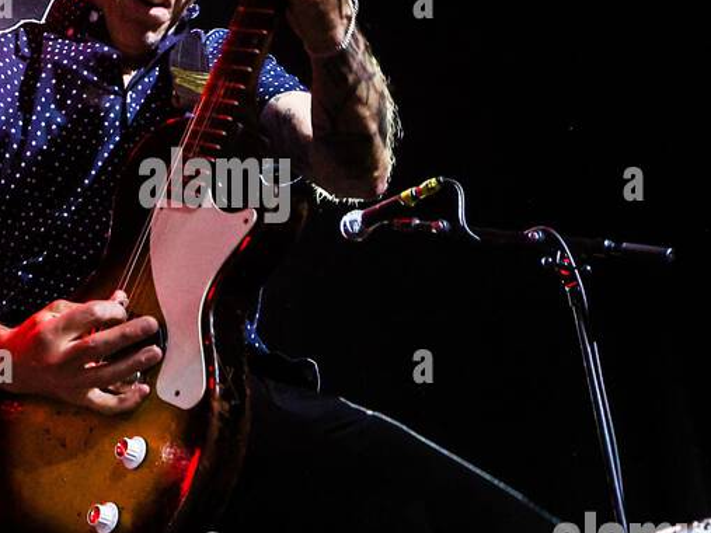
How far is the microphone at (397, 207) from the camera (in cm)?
255.9
